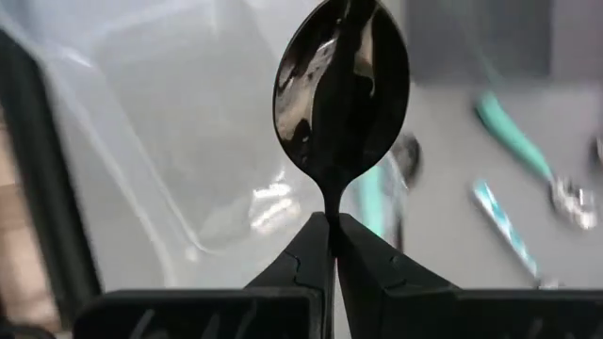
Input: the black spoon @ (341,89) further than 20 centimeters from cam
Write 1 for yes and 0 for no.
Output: 0
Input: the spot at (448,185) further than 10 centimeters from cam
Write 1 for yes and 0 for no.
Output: 1
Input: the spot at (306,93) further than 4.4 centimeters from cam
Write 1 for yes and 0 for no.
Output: 1
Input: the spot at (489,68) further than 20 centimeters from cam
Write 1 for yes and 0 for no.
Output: 1
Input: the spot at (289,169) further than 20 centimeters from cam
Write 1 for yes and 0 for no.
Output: 1
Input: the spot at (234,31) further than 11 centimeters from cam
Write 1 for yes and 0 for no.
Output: 1
